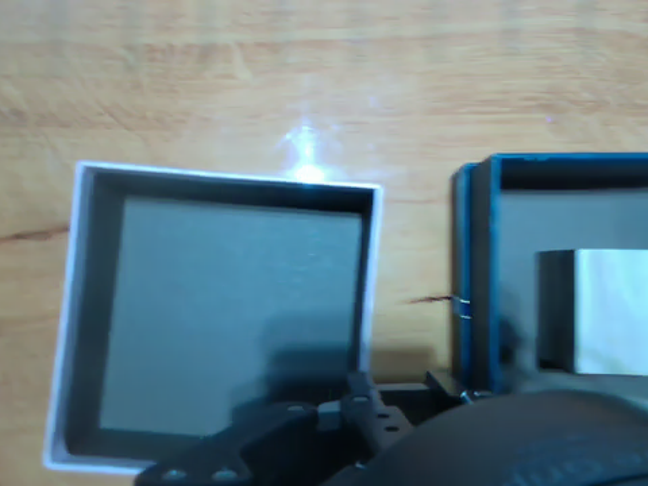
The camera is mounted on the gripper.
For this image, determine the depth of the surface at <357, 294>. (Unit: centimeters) 35.8 centimeters
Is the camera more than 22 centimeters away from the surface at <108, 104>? Yes
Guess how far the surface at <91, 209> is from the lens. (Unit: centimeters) 29.9 centimeters
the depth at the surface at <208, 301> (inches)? 14.0 inches
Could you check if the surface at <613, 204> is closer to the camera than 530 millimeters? Yes
